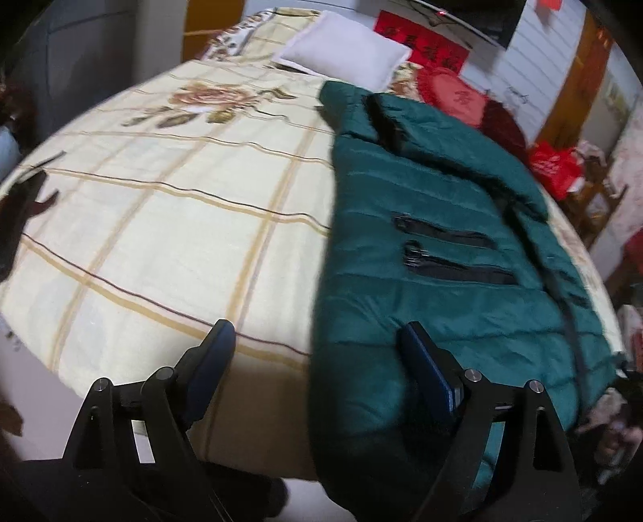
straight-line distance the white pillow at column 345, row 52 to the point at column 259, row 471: 0.964 meters
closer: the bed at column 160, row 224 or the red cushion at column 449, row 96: the bed
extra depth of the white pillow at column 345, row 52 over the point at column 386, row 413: 0.520 meters
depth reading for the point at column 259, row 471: 0.080 meters
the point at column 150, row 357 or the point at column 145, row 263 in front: the point at column 150, row 357
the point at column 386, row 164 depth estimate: 0.221 meters
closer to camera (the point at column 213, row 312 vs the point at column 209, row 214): the point at column 213, row 312
